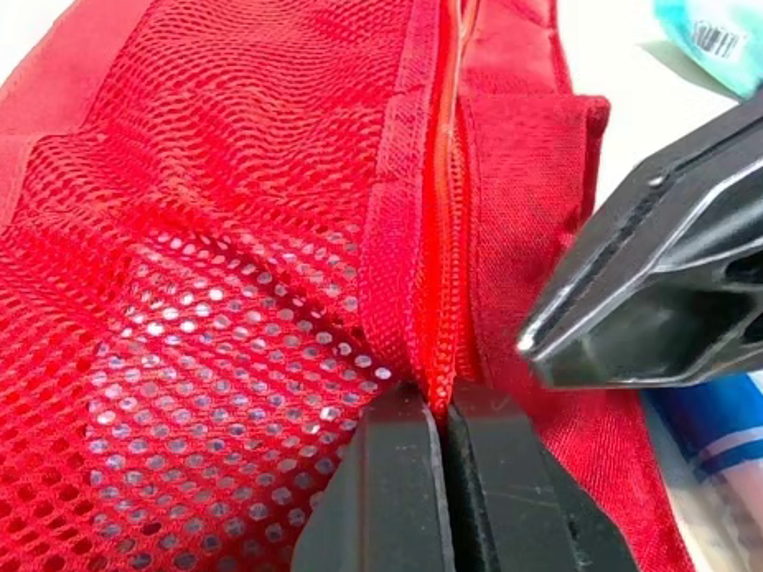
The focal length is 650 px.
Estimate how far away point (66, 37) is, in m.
0.194
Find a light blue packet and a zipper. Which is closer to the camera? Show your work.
Light blue packet: at (748, 46), depth ≈ 21.4 cm
Zipper: at (447, 360), depth ≈ 9.3 cm
Depths: 9.3 < 21.4
Answer: zipper
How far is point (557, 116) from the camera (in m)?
0.160
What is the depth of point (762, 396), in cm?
12.7
